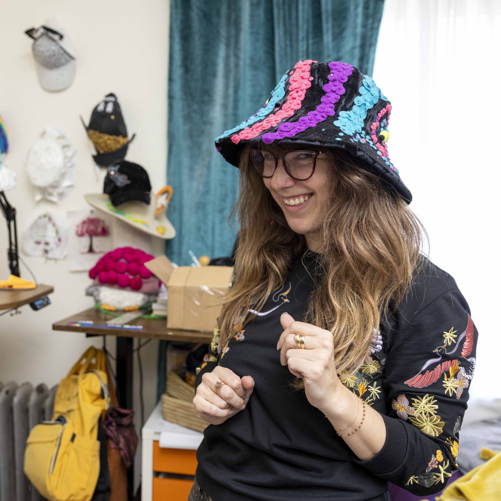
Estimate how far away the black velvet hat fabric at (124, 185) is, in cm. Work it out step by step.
Endpoints: (103, 187), (151, 187)
Physical span ≈ 22.0 cm
Apparent span = 151 − 103 = 48 px
Focal length ≈ 390 px
Distance from the camera = focal length × physical span / apparent span = 390 × 22.0 / 48 = 178.8 cm
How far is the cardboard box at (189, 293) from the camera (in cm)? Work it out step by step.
Endpoints: (148, 267), (233, 267)
Physical span ≈ 32.8 cm
Apparent span = 233 − 148 = 85 px
Distance from the camera = focal length × physical span / apparent span = 390 × 32.8 / 85 = 150.5 cm
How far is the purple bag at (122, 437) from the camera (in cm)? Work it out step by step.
Endpoints: (116, 406), (126, 468)
Physical span ≈ 26.2 cm
Apparent span = √((126 − 116)² + (468 − 406)²) = 63 px
Distance from the camera = focal length × physical span / apparent span = 390 × 26.2 / 63 = 162.2 cm
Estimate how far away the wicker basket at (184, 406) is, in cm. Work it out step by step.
Endpoints: (170, 371), (202, 432)
Physical span ≈ 27.4 cm
Apparent span = √((202 − 170)² + (432 − 371)²) = 69 px
Distance from the camera = focal length × physical span / apparent span = 390 × 27.4 / 69 = 154.9 cm
